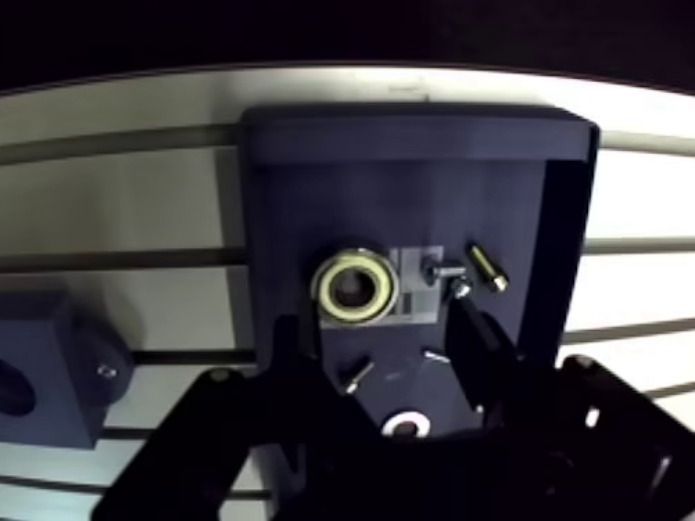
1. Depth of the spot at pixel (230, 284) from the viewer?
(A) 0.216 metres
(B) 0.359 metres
A
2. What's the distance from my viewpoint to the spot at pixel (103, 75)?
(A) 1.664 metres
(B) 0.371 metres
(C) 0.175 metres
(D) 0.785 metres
C
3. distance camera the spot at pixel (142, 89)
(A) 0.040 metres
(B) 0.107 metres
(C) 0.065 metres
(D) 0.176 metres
D
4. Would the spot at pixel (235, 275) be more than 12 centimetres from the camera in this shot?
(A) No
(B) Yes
B
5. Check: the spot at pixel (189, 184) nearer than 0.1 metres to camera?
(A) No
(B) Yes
A
